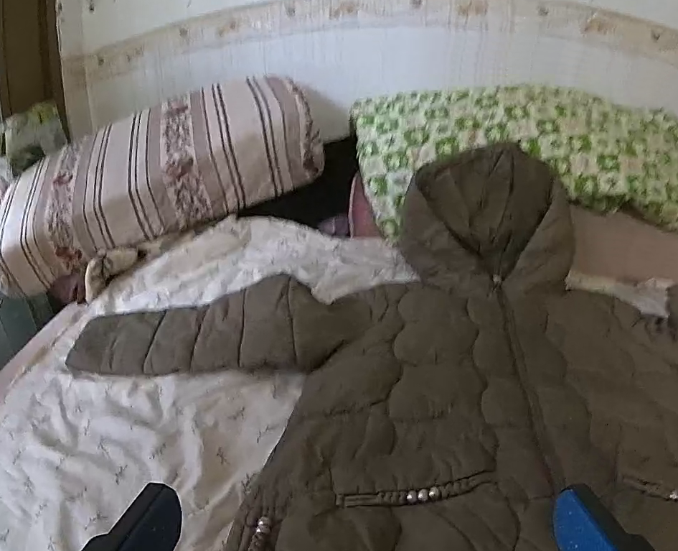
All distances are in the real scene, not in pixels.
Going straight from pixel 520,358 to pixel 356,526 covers 31.6 centimetres.
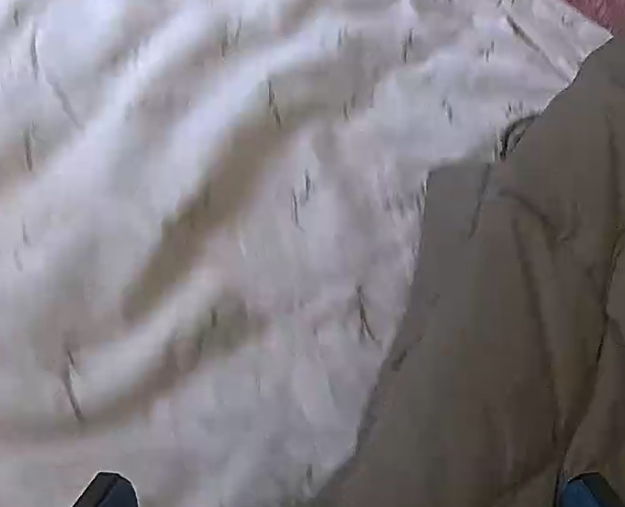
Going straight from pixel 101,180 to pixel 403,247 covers 12.2 centimetres.
